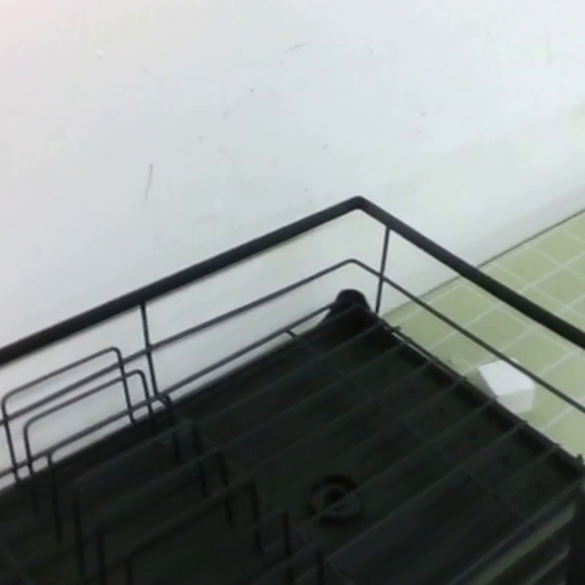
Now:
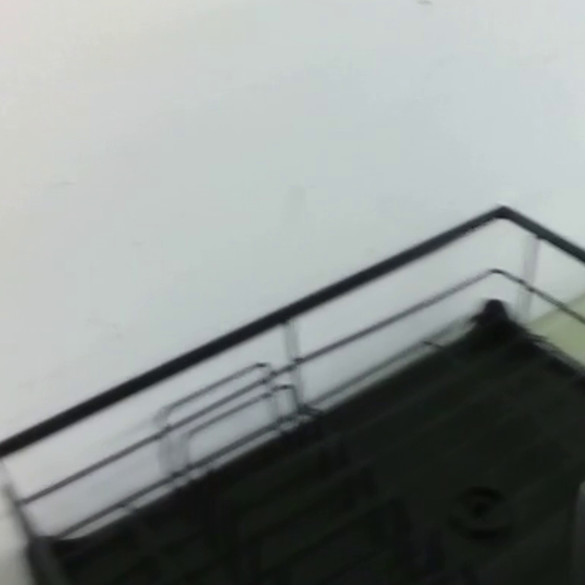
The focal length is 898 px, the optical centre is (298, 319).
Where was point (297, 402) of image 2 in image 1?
[148, 388]
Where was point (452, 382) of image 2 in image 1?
[308, 370]
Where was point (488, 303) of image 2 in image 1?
[343, 293]
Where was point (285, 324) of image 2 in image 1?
[141, 308]
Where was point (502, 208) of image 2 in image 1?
[357, 198]
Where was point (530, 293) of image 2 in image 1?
[384, 284]
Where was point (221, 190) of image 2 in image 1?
[75, 166]
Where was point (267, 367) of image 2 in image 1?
[119, 353]
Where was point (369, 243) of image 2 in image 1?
[228, 229]
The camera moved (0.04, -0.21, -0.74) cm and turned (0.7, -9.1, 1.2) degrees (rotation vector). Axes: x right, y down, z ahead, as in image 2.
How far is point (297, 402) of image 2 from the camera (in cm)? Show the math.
Same point in image 1: (148, 388)
Lens distortion: small
Corrected for the turn = (148, 388) rotated by (-0.7, 9.1, -1.2) degrees = (293, 400)
Parallax in x = 293 − 297 = -4 px, too small to triangulate
Depth ≈ 69.8 cm
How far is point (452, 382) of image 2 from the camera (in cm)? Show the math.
Same point in image 1: (308, 370)
Lens distortion: small
Corrected for the turn = (308, 370) rotated by (-0.7, 9.1, -1.2) degrees = (453, 380)
Parallax in y = 380 − 382 = -2 px, too small to triangulate
Depth ≈ 71.9 cm
